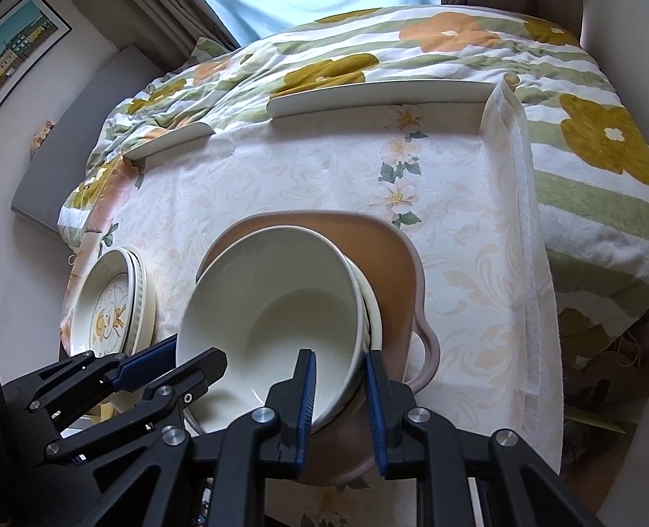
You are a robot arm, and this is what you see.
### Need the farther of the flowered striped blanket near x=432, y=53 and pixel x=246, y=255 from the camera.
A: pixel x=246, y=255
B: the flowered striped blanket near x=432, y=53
B: the flowered striped blanket near x=432, y=53

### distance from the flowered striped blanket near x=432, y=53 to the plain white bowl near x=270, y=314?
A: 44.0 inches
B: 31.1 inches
B: 31.1 inches

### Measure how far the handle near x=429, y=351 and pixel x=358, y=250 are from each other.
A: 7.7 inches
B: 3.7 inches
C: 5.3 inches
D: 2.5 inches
D: 2.5 inches

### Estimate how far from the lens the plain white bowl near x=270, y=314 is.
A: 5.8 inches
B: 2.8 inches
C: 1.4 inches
A: 5.8 inches

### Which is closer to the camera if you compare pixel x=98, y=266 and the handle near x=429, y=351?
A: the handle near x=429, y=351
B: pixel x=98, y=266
A: the handle near x=429, y=351

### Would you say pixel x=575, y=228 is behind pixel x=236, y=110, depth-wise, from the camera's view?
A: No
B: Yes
A: No

